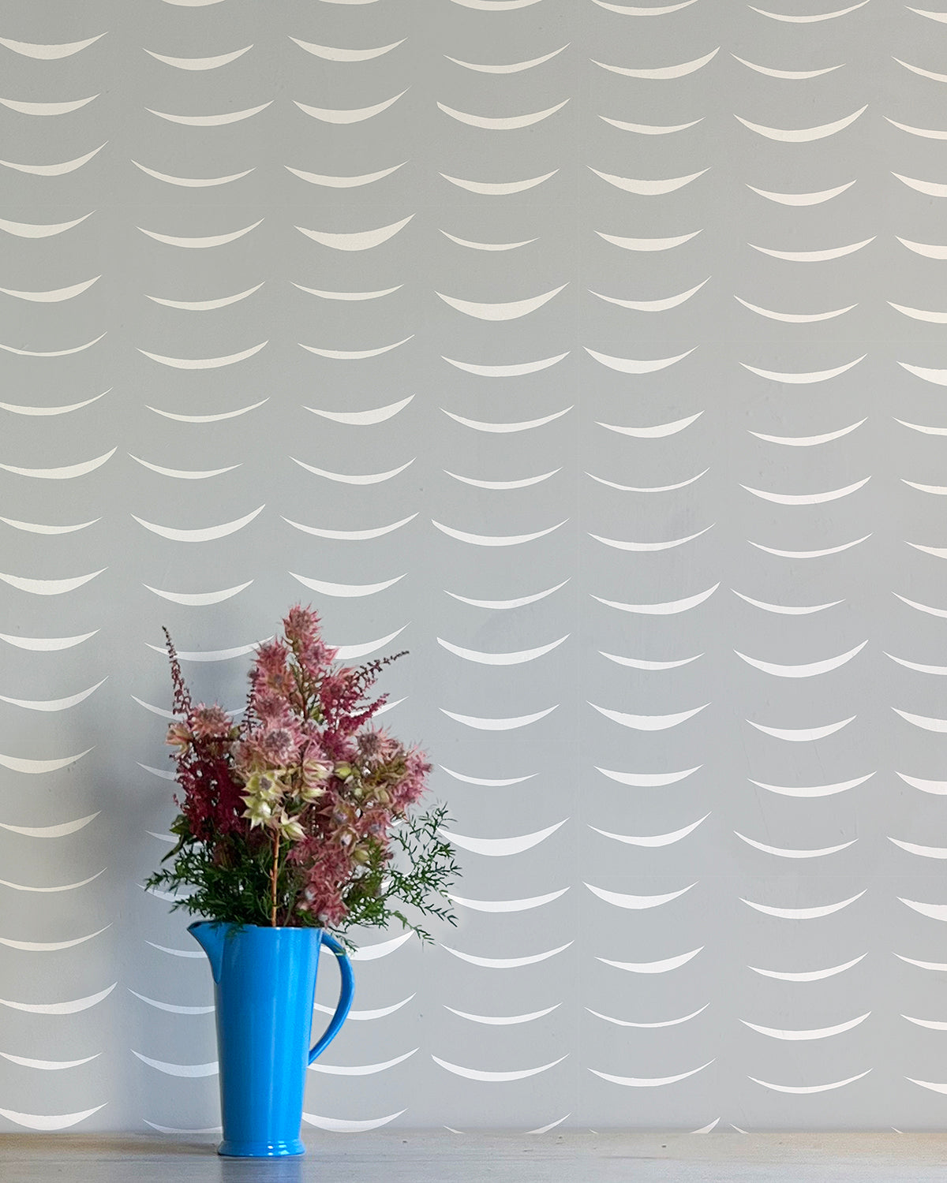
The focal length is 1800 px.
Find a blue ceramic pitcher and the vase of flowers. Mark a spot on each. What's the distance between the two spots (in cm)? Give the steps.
Blue ceramic pitcher: pixel (267, 1029), depth ~ 170.7 cm
Vase of flowers: pixel (293, 860), depth ~ 171.4 cm
Offset across the image ~ 16.1 cm
Depth offset = 171.4 - 170.7 = 0.7 cm
Straight-line distance = sqrt(offset across the image**2 + depth offset**2) = sqrt(16.1**2 + 0.7**2) = 16.1 cm
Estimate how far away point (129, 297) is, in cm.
195.4
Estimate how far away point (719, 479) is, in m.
1.948
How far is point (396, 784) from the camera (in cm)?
171.3
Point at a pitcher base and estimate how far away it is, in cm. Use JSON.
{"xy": [260, 1149], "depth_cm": 171.4}
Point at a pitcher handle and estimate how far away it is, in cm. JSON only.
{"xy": [342, 996], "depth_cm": 176.7}
